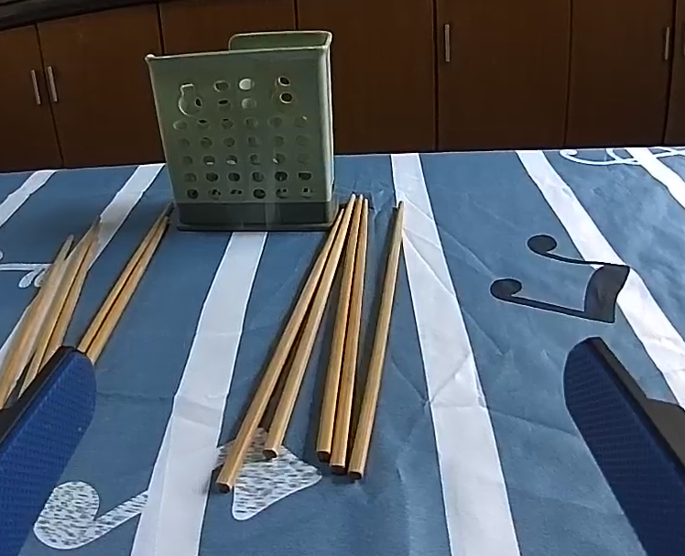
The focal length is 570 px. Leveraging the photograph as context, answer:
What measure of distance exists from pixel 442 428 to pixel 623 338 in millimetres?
127

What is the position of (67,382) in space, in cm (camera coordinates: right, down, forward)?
(-5.4, 2.2, 10.2)

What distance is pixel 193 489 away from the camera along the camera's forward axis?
238mm

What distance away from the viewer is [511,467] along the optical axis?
0.788ft

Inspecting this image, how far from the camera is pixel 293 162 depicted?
0.405m

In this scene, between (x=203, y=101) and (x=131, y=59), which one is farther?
(x=131, y=59)

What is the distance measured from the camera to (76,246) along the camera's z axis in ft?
1.388

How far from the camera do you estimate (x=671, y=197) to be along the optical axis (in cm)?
44.9

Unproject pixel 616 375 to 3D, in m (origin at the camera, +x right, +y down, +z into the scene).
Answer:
(0.050, 0.020, 0.095)

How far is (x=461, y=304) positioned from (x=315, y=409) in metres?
0.120

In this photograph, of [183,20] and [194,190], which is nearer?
[194,190]

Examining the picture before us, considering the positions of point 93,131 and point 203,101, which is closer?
point 203,101

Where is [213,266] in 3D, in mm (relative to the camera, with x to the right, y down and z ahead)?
(-91, -7, 398)

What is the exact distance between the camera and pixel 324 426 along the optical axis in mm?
265

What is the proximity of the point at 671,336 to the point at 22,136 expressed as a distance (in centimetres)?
173.1

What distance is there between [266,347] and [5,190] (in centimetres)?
40.0

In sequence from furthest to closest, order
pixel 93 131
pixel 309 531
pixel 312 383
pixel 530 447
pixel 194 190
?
pixel 93 131 → pixel 194 190 → pixel 312 383 → pixel 530 447 → pixel 309 531

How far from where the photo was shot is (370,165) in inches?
21.00

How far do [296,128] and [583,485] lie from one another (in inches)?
11.57

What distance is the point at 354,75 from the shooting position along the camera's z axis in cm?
146.3

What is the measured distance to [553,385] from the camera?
11.03 inches

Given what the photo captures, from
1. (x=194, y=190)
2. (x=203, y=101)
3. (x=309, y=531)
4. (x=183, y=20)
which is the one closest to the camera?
(x=309, y=531)

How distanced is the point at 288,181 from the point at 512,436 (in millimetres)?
249
